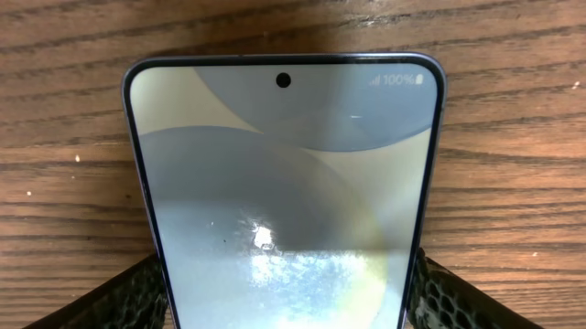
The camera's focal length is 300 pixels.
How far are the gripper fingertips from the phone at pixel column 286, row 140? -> Approximately 0.046 metres.
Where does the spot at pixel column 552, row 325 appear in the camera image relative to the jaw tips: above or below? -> Below.
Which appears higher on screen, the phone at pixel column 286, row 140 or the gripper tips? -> The phone at pixel column 286, row 140.
